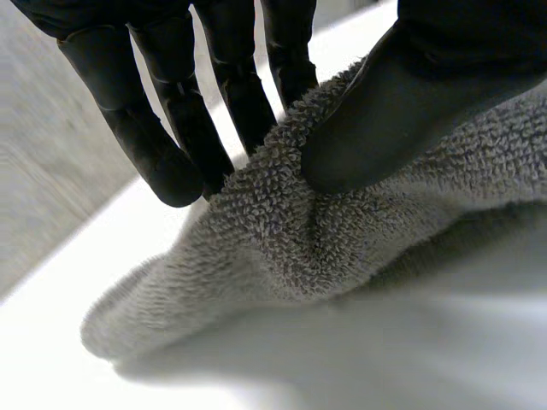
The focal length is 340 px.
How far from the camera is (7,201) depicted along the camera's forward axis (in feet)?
1.811

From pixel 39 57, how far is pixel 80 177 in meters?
0.213

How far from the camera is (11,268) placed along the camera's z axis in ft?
1.832

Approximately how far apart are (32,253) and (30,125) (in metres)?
0.220

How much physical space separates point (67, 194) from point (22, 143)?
108 millimetres

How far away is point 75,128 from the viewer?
24.16 inches

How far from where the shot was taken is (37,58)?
572 mm

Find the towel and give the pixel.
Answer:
(325,231)

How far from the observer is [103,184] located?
0.648 meters

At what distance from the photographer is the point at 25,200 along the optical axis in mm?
568

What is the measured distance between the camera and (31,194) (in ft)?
1.880

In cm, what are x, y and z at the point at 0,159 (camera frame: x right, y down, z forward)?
(-44.9, -8.0, 54.5)

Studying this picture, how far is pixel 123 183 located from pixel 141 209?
0.179 m

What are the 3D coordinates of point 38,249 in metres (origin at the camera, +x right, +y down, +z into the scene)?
(-0.413, 0.074, 0.581)

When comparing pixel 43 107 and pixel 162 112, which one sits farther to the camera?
pixel 162 112

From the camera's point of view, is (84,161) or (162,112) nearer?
(84,161)

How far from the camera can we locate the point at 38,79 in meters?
0.574
